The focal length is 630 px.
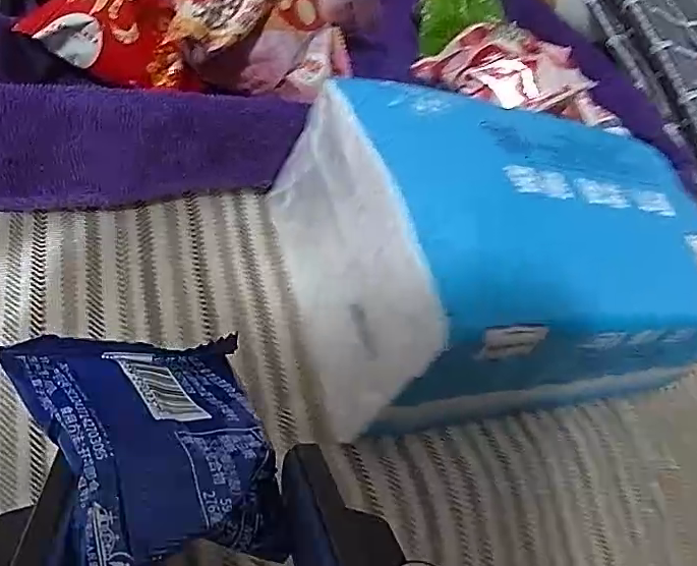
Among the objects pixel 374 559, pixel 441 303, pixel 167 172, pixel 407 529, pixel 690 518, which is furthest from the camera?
pixel 690 518

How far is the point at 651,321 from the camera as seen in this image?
0.16 meters

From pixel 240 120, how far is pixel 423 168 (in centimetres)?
5.9

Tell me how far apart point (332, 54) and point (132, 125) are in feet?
0.29

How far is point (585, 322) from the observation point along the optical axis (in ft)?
0.47

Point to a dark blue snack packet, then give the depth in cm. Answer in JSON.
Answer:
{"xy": [158, 460], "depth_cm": 9.6}

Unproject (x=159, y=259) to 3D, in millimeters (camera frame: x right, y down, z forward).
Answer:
(-55, -7, 175)

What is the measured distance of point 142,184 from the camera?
0.17 metres

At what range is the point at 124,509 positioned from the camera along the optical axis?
8.9 cm

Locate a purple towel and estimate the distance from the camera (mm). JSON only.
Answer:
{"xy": [36, 145], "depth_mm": 152}

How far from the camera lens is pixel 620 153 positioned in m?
0.21

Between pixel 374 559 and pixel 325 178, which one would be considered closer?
pixel 374 559

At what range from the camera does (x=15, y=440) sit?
126mm

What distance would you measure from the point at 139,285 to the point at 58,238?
0.03m

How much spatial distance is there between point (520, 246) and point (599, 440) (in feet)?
0.31

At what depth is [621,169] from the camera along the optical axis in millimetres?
196

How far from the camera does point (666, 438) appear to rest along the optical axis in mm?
217

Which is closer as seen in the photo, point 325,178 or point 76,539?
point 76,539

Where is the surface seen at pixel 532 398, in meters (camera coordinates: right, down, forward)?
(0.055, 0.033, 0.177)
